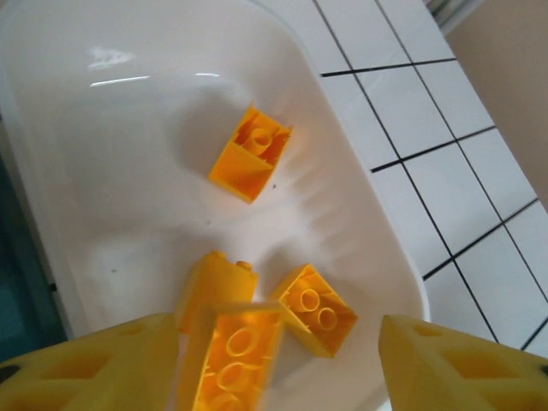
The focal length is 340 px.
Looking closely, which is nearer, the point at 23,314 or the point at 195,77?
the point at 23,314

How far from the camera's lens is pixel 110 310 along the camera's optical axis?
17.3 cm

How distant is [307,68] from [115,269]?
16.3 cm

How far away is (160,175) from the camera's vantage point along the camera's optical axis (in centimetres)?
21.1

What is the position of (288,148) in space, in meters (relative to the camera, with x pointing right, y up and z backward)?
(0.012, 0.042, -0.243)

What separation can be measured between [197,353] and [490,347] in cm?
11.0

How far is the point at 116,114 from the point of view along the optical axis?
8.26 inches

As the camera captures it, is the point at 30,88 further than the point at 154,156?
No

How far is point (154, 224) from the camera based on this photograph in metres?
0.199

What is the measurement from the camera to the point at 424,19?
43.0 centimetres

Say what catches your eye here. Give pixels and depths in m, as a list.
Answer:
- blurred orange brick (229,360): 0.139 m

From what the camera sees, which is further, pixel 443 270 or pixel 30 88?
pixel 443 270

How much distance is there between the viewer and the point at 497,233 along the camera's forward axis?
34.4 cm

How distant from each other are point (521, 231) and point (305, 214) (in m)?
0.274

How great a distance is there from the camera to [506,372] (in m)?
0.065

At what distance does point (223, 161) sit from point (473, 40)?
45.2cm

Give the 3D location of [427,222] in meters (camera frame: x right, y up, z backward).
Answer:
(0.141, -0.013, -0.305)

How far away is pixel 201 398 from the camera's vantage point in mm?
134
